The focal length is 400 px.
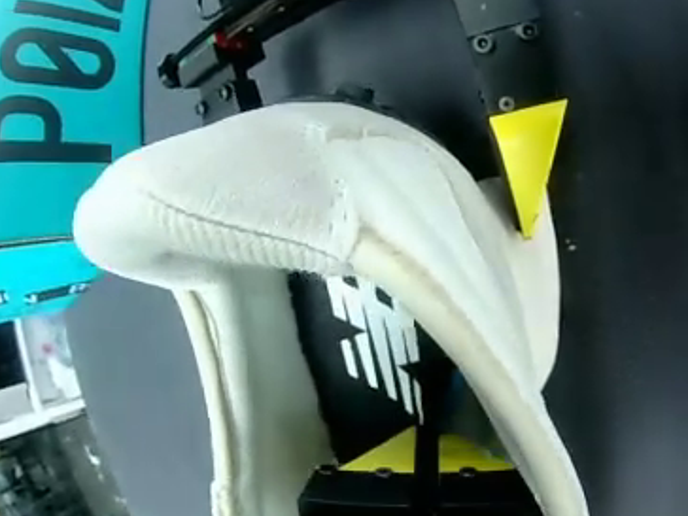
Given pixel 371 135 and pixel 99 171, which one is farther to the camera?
pixel 99 171

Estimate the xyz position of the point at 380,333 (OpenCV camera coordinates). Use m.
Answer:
(0.010, 0.021, 0.108)

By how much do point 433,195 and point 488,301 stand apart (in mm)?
22

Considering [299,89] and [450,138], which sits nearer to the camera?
[450,138]

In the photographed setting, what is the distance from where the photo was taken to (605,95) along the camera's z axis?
107 mm

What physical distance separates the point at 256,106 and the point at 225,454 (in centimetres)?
11.5

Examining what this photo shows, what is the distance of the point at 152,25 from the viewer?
0.882ft

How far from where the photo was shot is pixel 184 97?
0.234 m

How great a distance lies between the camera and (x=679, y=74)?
9.0 centimetres

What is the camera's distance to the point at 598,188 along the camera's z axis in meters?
0.112

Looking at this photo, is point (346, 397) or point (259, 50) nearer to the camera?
point (346, 397)

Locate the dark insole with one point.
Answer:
[375,363]

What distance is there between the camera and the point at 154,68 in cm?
26.0

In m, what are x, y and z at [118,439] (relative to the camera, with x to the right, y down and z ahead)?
(-0.264, 0.191, 0.363)

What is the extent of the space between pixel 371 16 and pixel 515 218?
0.387 ft

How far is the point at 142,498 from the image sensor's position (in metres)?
0.360

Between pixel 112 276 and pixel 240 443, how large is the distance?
27.5 centimetres

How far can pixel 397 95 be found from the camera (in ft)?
0.495
